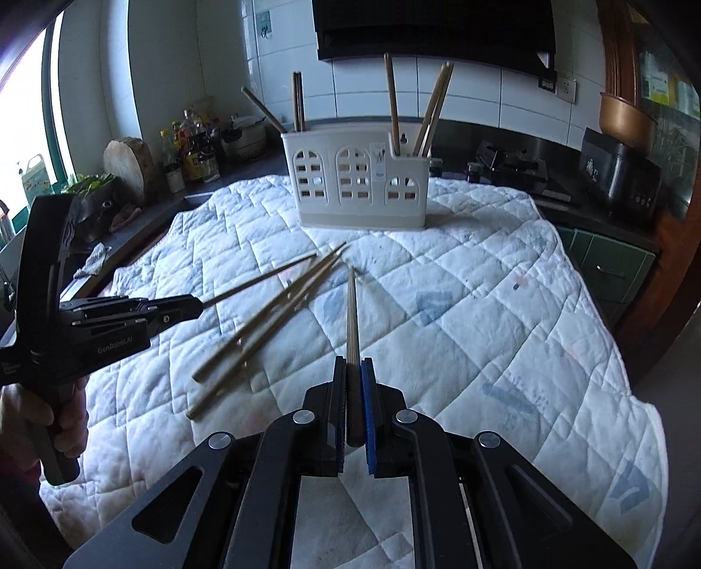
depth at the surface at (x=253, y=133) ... 87 centimetres.
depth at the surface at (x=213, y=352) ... 23 centimetres.
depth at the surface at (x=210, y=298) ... 29 centimetres.
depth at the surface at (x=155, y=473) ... 14 centimetres.
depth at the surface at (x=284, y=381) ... 20 centimetres.
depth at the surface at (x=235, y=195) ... 54 centimetres.
